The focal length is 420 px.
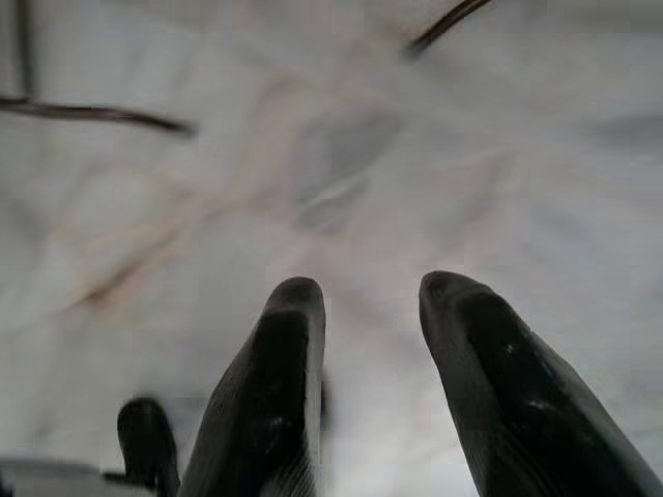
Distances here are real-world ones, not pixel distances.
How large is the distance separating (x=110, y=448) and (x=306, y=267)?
39.9 cm

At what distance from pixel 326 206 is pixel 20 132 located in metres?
0.606

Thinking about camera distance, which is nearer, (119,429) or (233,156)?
(119,429)

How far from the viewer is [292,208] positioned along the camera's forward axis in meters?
0.700

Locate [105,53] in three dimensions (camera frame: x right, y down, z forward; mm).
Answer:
(-440, -376, 805)

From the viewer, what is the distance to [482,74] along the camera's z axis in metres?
0.780

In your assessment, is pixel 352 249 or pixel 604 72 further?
pixel 604 72

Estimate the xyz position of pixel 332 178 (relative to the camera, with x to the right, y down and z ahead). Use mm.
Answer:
(1, -116, 716)

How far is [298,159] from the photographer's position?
0.733 metres

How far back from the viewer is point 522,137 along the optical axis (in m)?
0.764

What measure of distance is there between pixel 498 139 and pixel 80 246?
2.527 feet

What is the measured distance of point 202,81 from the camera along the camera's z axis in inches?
30.69

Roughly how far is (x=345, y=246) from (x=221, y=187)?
0.248 metres

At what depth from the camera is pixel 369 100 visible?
2.485ft

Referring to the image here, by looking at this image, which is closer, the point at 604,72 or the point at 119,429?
the point at 119,429

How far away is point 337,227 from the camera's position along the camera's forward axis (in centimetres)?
67.7

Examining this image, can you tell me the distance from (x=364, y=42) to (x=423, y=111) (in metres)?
0.174

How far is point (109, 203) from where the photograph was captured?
0.740 meters

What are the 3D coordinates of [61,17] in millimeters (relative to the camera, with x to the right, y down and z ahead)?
(-539, -459, 830)

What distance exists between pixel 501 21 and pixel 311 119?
421 millimetres

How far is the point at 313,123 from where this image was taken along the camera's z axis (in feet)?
2.464
